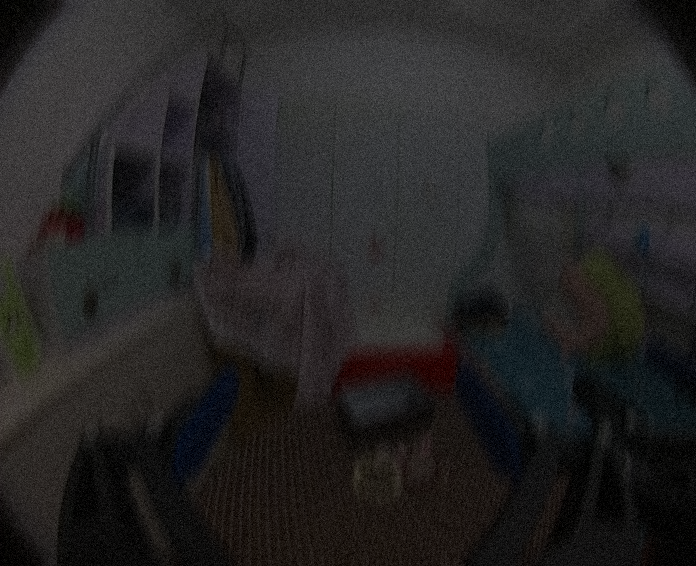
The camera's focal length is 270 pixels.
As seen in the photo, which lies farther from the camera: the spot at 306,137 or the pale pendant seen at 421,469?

the spot at 306,137

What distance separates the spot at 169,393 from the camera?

71.1 cm

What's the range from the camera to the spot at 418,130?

147.0 cm

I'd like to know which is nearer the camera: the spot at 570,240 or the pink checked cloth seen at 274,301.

the pink checked cloth seen at 274,301

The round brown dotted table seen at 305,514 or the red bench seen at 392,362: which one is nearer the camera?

the round brown dotted table

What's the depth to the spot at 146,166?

72.1 cm

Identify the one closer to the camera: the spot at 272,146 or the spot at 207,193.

the spot at 207,193

